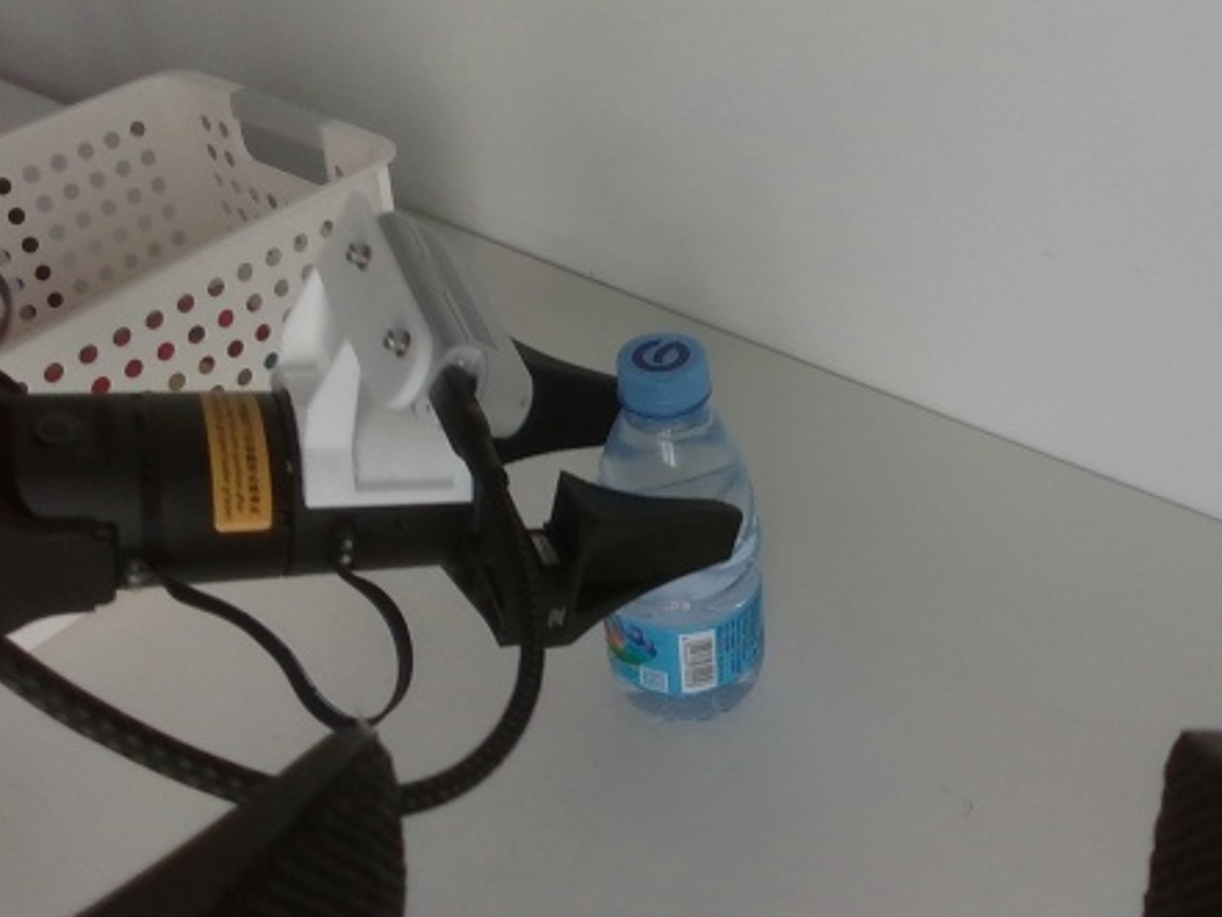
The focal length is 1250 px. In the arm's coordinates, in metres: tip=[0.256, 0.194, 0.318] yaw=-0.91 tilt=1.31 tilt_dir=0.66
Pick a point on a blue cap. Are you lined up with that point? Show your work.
Blue cap: pixel (663, 358)
Spot straight below the gripper: below the image
Offset right in the image ≈ -0.026 m
Offset up in the image ≈ 0.290 m
Image right, in the arm's axes = (cos(yaw), sin(yaw)) = (cos(-0.91), sin(-0.91)) = (0.614, -0.790)
Image up, in the arm's axes = (-sin(yaw), cos(yaw)) = (0.790, 0.614)
Move = offset right * image right + offset up * image up = -0.026 * (0.614, -0.790) + 0.290 * (0.790, 0.614) = (0.213, 0.199) m
Goal = tip + move = (0.256, 0.194) + (0.213, 0.199) = (0.469, 0.393) m
Distance to move = sqrt(0.213^2 + 0.199^2) = 0.291 m
Lined up (within 0.02 m)? 0.291 >= 0.02, so no
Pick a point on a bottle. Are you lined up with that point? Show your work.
Bottle: pixel (688, 633)
Spot straight below the gripper: below the image
Offset right in the image ≈ -0.020 m
Offset up in the image ≈ 0.268 m
Image right, in the arm's axes = (cos(yaw), sin(yaw)) = (cos(-0.91), sin(-0.91)) = (0.614, -0.790)
Image up, in the arm's axes = (-sin(yaw), cos(yaw)) = (0.790, 0.614)
Move = offset right * image right + offset up * image up = -0.020 * (0.614, -0.790) + 0.268 * (0.790, 0.614) = (0.199, 0.180) m
Goal = tip + move = (0.256, 0.194) + (0.199, 0.180) = (0.455, 0.374) m
Distance to move = sqrt(0.199^2 + 0.180^2) = 0.268 m
Lined up (within 0.02 m)? 0.268 >= 0.02, so no
